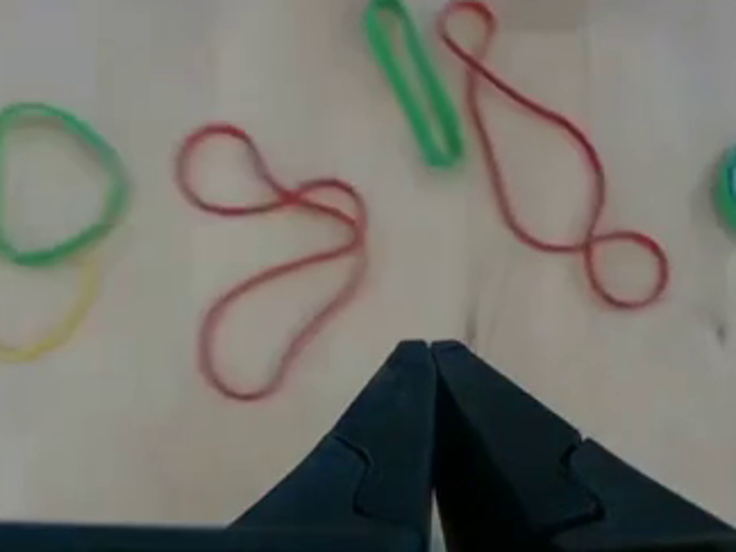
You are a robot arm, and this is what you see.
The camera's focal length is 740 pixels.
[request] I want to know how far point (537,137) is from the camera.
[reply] 27.4 cm
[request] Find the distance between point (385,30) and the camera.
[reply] 28.1 cm
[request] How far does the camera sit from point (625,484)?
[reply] 6.6 cm
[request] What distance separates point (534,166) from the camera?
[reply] 27.1 cm
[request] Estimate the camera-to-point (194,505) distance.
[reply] 24.0 cm
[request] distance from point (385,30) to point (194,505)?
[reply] 18.5 cm
